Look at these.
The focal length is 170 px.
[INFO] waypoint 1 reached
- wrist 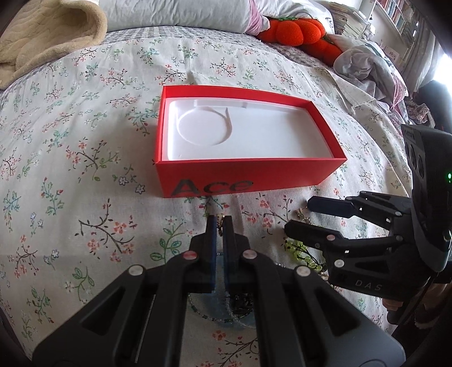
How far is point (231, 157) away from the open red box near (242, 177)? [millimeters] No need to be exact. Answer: around 19mm
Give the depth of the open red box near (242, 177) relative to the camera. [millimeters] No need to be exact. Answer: around 137mm
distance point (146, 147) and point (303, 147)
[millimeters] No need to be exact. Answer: around 166mm
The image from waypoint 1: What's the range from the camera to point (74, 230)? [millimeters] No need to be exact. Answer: around 108mm
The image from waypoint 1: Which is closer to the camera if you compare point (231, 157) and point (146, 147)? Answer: point (231, 157)
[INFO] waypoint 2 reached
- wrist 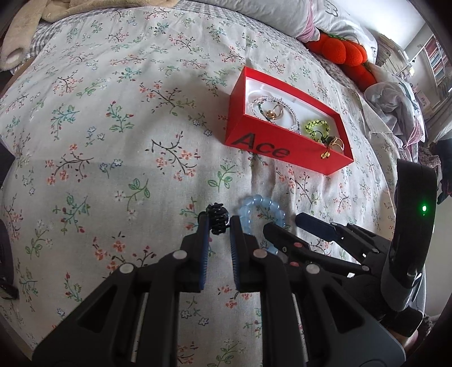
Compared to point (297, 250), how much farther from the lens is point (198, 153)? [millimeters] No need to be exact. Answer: around 74mm
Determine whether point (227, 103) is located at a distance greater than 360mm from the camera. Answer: no
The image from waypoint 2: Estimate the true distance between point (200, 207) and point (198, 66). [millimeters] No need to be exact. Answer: around 233mm
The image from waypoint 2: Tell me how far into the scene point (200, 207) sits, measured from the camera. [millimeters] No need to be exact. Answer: around 165mm
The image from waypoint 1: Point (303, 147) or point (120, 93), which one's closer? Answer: point (303, 147)
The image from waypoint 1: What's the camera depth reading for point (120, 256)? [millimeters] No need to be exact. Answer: around 114mm
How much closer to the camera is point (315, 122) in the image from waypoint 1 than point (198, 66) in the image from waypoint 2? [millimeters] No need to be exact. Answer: 70mm
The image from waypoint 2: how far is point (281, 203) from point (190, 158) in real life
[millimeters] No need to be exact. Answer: around 117mm
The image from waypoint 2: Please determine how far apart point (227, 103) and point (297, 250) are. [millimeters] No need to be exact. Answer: around 202mm
